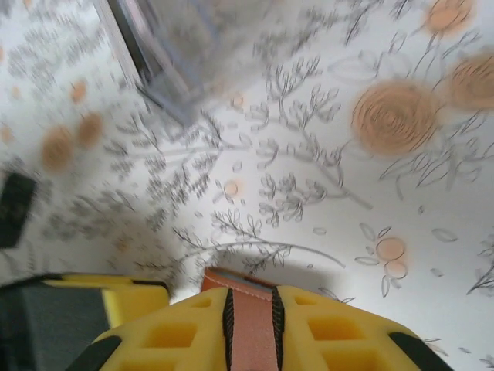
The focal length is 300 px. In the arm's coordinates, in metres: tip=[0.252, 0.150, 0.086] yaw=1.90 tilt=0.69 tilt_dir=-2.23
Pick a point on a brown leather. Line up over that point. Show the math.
Brown leather: pixel (251, 332)
Going straight down, the gripper lands at: (311, 266)
Gap right in the picture ≈ -0.034 m
Gap up in the picture ≈ -0.037 m
Picture right, in the arm's axes = (cos(yaw), sin(yaw)) = (cos(1.90), sin(1.90)) = (-0.323, 0.946)
Picture up, in the arm's axes = (-sin(yaw), cos(yaw)) = (-0.946, -0.323)
Move = gap right * picture right + gap up * picture up = -0.034 * (-0.323, 0.946) + (-0.037) * (-0.946, -0.323) = (0.046, -0.020) m
Target = tip + move = (0.252, 0.150) + (0.046, -0.020) = (0.298, 0.130) m
Length of the move = sqrt(0.046^2 + (-0.020)^2) = 0.050 m
Lined up already (within 0.02 m)? 0.050 >= 0.02, so no
